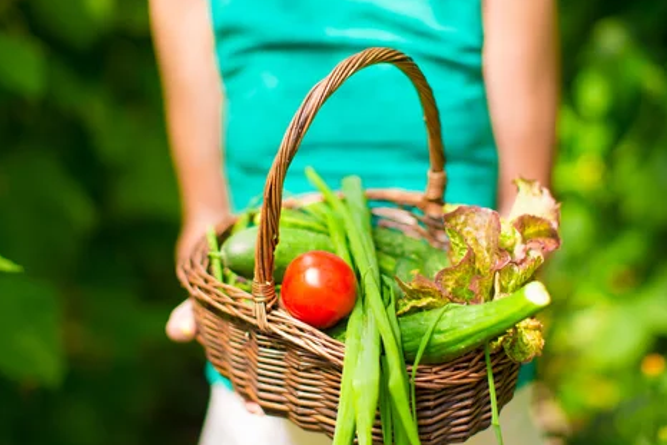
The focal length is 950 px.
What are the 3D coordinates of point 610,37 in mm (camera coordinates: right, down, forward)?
(494, -329, 1689)

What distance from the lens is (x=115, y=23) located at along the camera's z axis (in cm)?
219

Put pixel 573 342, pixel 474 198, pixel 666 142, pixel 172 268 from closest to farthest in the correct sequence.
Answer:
pixel 474 198 → pixel 666 142 → pixel 573 342 → pixel 172 268

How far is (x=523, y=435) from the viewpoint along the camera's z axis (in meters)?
1.18

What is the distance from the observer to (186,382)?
2.65 meters

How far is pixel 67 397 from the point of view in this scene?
211 cm

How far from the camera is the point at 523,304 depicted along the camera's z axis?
2.70ft

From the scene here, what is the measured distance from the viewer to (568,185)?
2125 millimetres

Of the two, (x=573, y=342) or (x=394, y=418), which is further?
(x=573, y=342)

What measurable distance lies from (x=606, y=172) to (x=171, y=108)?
105 centimetres

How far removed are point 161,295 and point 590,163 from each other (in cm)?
118

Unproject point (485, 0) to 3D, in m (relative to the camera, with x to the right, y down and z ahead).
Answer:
(0.19, -0.28, 1.18)

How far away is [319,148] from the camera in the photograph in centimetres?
125

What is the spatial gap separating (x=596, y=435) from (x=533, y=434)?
0.57 metres

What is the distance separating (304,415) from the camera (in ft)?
3.06

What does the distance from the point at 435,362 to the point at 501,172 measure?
0.44 metres

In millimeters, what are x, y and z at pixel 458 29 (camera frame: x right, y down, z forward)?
(157, -242, 1184)

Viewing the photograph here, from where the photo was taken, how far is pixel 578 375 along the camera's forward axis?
2.30 m

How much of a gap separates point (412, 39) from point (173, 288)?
153 cm

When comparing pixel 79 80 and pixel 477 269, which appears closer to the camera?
pixel 477 269

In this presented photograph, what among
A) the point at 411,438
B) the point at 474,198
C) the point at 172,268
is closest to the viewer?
the point at 411,438

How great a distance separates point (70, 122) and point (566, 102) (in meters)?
1.10

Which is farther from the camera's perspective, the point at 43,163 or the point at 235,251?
the point at 43,163
